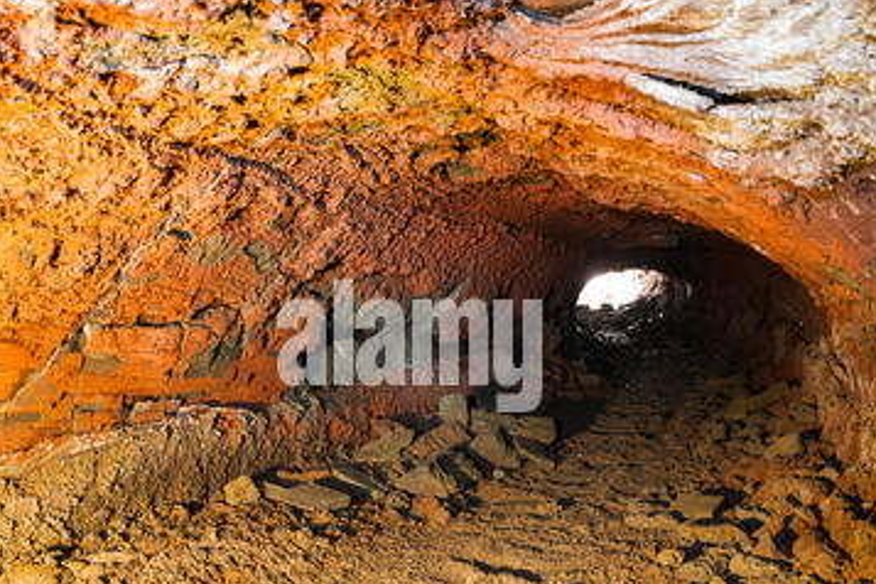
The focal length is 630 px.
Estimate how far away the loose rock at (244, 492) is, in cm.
350.6
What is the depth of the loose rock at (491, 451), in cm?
468.8
